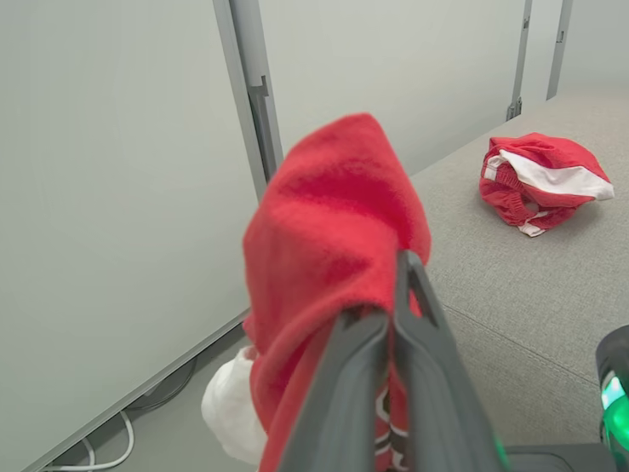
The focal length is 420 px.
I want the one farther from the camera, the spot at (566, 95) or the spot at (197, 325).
the spot at (566, 95)

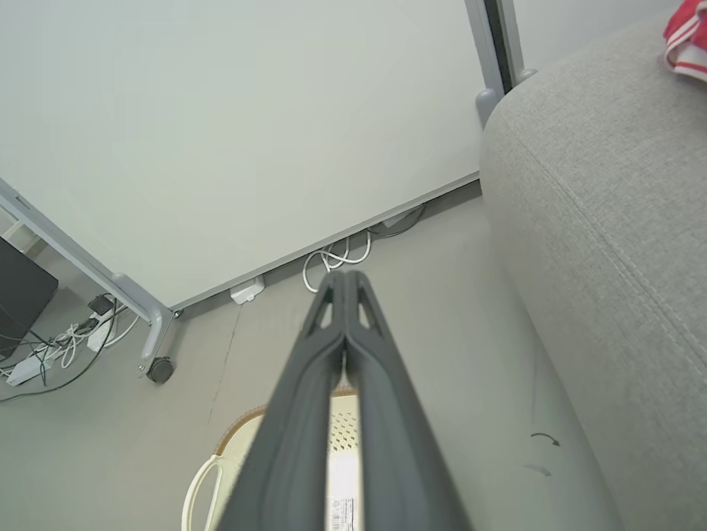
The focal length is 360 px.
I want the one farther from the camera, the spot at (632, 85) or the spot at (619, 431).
the spot at (632, 85)

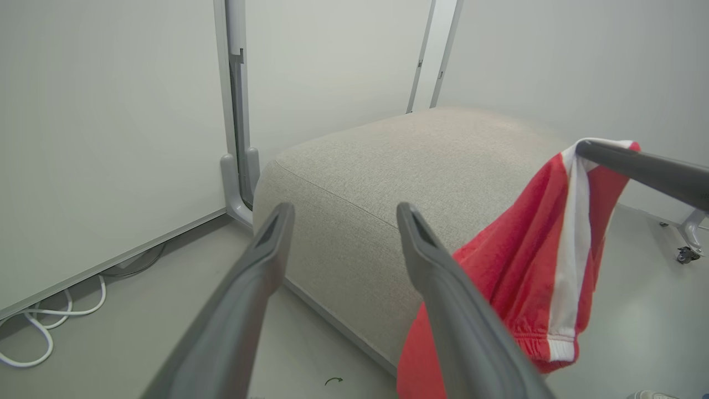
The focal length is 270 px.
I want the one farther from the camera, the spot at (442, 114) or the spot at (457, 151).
the spot at (442, 114)

